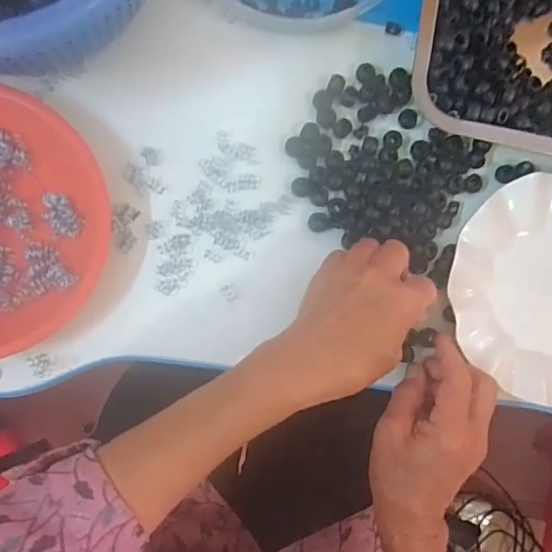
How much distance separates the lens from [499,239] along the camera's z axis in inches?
15.90

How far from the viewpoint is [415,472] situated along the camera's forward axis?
0.329 meters

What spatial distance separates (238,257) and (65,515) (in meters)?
0.211

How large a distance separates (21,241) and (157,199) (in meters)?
0.103

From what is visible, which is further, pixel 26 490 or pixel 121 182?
pixel 121 182

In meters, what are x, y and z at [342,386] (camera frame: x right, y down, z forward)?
(0.042, 0.070, 0.309)

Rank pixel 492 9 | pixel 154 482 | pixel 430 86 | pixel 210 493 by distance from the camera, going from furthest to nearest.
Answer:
pixel 210 493 → pixel 492 9 → pixel 430 86 → pixel 154 482

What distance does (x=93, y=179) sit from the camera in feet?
1.274

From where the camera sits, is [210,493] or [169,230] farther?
[210,493]

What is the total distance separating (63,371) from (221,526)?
7.44 inches

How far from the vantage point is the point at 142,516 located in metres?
0.303

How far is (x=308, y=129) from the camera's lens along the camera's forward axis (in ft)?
1.370

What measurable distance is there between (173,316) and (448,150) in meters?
0.259

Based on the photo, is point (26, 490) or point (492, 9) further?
point (492, 9)

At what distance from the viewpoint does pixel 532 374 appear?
392mm

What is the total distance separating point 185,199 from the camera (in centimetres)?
41.1

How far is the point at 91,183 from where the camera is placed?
39.0 centimetres

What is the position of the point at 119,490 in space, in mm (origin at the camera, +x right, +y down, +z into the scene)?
(-91, 127, 297)

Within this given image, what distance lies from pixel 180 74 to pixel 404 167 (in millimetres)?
192

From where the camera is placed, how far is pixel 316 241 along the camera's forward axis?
0.409m

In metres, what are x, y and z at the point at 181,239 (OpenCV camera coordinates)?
(-0.071, -0.027, 0.406)

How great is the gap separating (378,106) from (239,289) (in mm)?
185

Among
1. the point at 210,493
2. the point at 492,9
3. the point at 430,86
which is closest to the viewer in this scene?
the point at 430,86
